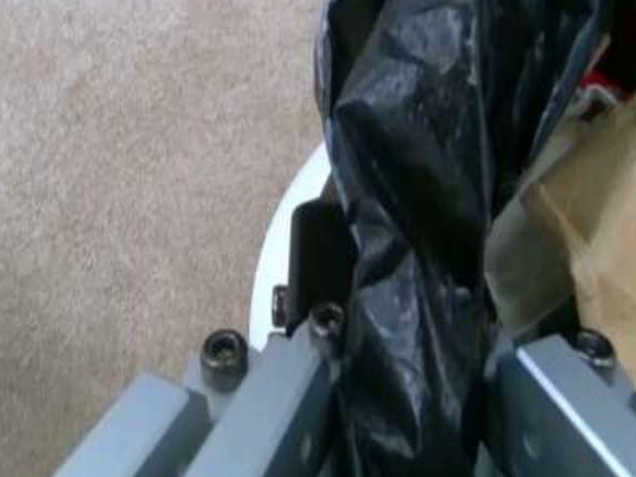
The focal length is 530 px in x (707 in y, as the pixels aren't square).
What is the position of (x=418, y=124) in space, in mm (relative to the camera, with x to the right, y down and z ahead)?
(18, -15, 94)

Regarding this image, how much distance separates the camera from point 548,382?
90 mm

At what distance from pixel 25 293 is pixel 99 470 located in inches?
17.65

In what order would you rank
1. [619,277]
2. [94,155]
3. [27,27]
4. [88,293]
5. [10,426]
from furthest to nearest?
[27,27] → [94,155] → [88,293] → [10,426] → [619,277]

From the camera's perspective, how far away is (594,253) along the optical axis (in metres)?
0.126

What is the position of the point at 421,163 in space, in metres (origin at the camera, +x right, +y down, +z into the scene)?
(0.018, -0.010, 0.094)

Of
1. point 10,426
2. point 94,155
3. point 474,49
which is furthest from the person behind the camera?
point 94,155

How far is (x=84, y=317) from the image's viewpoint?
0.464 meters

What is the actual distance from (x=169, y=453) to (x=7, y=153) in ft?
1.731

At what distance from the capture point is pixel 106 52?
596 millimetres

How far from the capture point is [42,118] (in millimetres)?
544

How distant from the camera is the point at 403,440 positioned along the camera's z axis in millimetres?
89

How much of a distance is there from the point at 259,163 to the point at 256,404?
0.488m

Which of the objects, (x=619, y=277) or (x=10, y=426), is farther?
(x=10, y=426)

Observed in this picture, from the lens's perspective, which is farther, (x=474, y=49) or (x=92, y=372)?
(x=92, y=372)

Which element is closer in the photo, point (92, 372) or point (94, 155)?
point (92, 372)

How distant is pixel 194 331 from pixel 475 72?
1.363 ft

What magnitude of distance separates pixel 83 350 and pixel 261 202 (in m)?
0.194

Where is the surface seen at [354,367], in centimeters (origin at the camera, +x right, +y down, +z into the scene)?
(0.6, 1.7, 9.6)

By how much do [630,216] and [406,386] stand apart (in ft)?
0.246

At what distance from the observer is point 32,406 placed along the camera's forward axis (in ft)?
1.404

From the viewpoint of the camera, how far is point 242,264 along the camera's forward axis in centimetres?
51.1

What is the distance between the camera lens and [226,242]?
0.519m
